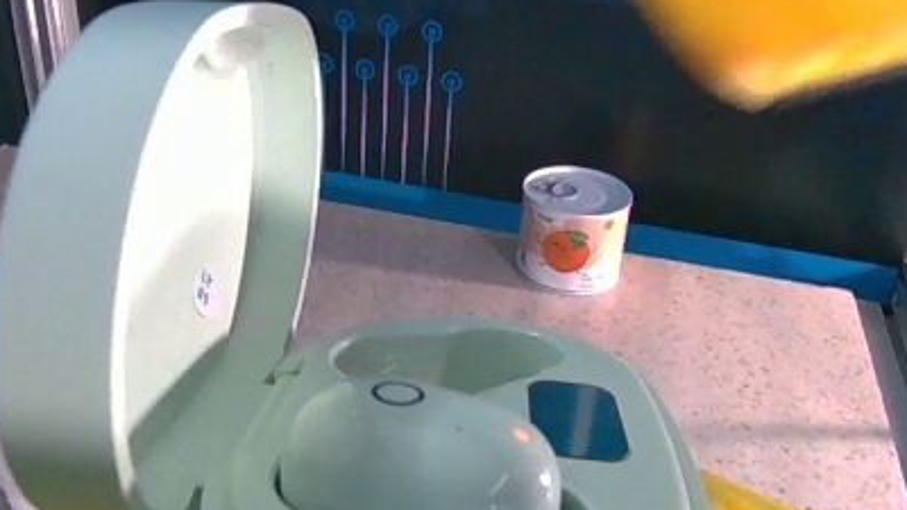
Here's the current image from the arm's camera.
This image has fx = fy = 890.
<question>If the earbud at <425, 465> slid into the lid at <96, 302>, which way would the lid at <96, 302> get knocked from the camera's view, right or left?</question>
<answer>Left.</answer>
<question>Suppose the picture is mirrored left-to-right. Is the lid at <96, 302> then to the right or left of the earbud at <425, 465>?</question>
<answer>Right.</answer>
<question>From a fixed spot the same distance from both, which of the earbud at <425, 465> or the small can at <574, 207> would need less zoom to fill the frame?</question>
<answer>The small can.</answer>
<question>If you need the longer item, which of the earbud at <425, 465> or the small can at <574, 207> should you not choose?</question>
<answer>The earbud.</answer>
